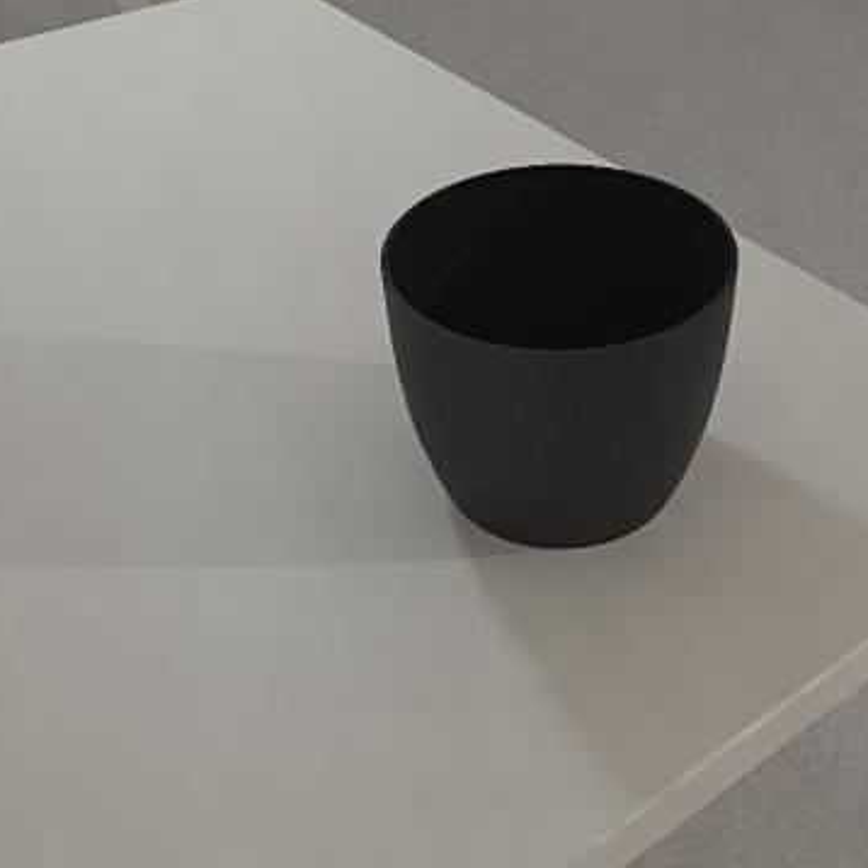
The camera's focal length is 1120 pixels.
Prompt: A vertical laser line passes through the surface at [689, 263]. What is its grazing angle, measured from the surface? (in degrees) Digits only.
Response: 2

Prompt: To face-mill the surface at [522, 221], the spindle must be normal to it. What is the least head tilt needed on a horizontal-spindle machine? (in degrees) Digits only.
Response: 1

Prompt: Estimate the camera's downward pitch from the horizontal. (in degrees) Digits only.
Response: 41

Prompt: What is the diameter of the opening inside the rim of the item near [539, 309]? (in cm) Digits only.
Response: 13.3

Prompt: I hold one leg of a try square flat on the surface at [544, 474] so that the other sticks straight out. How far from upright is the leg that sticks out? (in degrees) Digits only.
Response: 83

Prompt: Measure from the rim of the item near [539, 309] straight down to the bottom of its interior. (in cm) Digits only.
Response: 10.9

